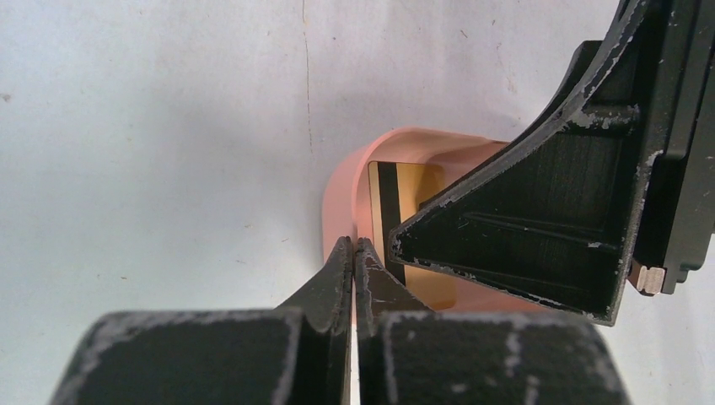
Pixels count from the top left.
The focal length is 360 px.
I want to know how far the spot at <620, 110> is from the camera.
The spot at <620, 110> sits about 103 millimetres away.
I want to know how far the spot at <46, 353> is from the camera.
The spot at <46, 353> sits about 131 millimetres away.
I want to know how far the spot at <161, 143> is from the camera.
The spot at <161, 143> sits about 157 millimetres away.
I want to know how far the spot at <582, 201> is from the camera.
The spot at <582, 201> sits about 115 millimetres away.
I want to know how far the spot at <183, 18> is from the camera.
The spot at <183, 18> sits about 168 millimetres away.
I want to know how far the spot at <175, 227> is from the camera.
The spot at <175, 227> sits about 156 millimetres away.
